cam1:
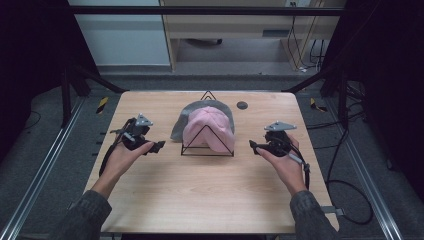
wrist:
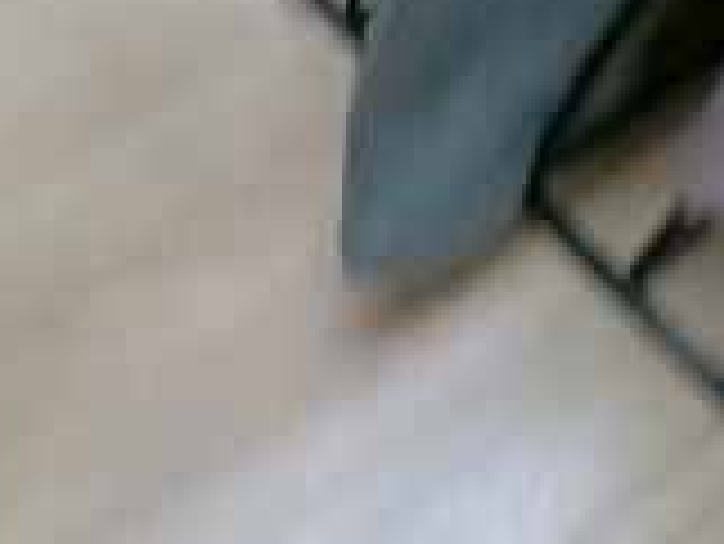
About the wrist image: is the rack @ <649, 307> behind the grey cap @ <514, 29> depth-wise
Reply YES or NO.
YES
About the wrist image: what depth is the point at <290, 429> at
192mm
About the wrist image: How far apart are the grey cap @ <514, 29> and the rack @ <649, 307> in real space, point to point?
66mm
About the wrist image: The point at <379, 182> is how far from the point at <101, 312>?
66mm
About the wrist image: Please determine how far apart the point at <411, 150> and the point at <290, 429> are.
59mm
